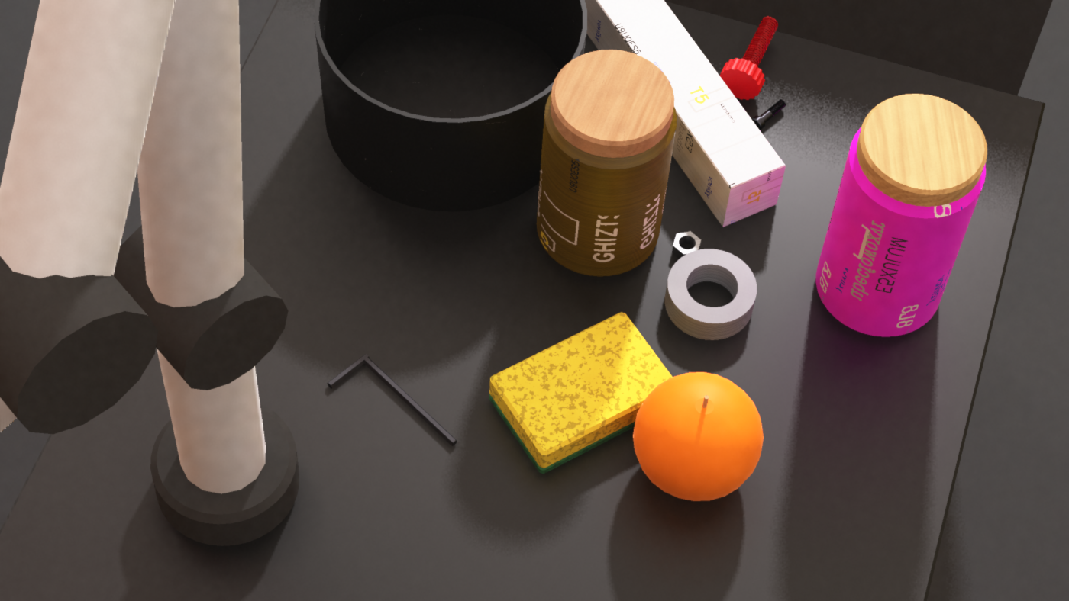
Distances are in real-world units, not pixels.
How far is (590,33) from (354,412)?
33.0 centimetres

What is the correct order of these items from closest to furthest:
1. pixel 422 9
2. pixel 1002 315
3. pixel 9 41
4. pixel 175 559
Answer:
pixel 175 559, pixel 422 9, pixel 1002 315, pixel 9 41

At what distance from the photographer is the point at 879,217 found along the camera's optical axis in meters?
1.20

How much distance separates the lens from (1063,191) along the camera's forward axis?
235.4 cm

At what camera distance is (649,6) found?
54.49 inches

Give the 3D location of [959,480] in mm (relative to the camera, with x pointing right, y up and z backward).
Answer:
(434, -185, -2145)

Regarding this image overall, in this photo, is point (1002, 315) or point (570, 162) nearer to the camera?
point (570, 162)

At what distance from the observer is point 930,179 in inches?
46.37

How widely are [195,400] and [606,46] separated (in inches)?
17.26

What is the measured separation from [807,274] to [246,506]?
1.270ft

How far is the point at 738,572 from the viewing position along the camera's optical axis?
1206 mm

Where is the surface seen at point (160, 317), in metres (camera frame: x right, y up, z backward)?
(-0.184, -0.008, -1.031)

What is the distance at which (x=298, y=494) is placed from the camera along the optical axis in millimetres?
1222

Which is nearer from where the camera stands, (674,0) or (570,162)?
(570,162)

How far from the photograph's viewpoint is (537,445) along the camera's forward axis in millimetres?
1220

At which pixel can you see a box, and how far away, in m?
(702,107), 1.339 m

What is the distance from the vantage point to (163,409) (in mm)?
1250

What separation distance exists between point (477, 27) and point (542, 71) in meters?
0.06

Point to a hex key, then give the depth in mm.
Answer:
(396, 390), 1259 mm
